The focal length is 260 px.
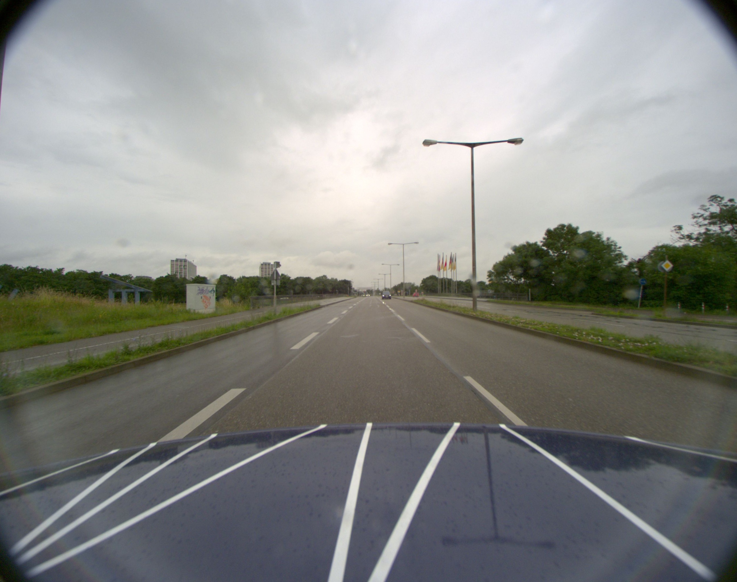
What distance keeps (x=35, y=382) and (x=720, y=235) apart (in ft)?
157

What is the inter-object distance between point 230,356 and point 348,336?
405cm

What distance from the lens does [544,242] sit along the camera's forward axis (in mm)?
35870

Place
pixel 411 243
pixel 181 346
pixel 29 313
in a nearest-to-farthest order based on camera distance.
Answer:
1. pixel 181 346
2. pixel 29 313
3. pixel 411 243

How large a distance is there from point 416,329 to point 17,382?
10.2 metres

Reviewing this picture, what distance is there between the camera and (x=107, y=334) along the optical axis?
9799mm

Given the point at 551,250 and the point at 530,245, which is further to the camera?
the point at 530,245

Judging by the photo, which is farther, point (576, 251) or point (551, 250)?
point (551, 250)

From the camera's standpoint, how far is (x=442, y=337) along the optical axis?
29.2ft

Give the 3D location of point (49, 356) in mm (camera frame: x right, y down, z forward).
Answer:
(-8652, 1683, 6994)

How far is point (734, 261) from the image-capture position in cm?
2200

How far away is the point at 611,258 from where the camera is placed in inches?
994

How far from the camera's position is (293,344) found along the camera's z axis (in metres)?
8.60

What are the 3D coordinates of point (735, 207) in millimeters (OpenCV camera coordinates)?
(40563, -9639, 28738)

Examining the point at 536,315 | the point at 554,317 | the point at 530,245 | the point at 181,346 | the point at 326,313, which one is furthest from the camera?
the point at 530,245

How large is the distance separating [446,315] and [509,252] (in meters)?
33.7

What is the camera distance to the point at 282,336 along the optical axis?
10227 mm

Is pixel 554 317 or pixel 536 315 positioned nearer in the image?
pixel 554 317

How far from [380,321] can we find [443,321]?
130 inches

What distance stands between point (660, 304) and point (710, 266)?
432 centimetres

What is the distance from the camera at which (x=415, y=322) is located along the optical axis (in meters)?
12.9

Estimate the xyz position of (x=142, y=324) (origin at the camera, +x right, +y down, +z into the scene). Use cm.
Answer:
(-1091, 146, 1239)

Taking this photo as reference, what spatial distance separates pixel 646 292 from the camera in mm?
24509
